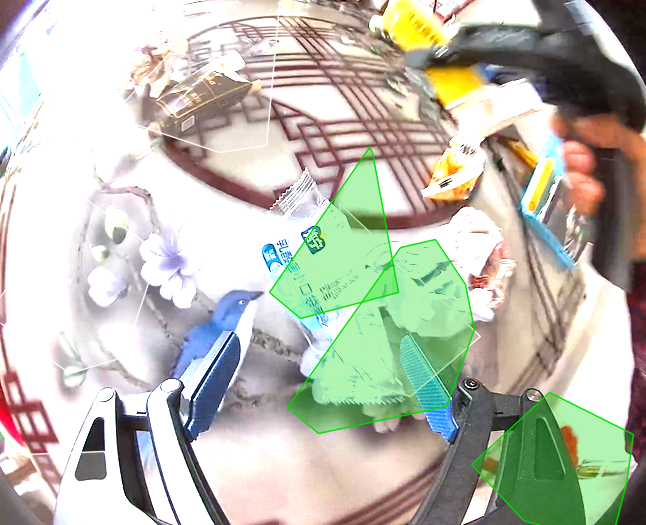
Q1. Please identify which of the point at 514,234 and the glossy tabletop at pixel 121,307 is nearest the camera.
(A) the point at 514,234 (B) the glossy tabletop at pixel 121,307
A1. B

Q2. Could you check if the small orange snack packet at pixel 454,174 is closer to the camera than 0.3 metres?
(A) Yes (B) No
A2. A

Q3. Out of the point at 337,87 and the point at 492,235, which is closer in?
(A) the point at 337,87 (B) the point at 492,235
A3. B

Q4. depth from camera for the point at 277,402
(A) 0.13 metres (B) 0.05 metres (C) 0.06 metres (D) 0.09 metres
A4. A

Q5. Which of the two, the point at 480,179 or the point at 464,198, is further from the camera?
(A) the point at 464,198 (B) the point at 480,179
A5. B

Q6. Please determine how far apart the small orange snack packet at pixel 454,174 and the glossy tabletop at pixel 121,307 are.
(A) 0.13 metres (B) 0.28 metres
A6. B

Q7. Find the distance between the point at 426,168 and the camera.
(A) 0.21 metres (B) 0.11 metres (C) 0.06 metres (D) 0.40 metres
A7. A

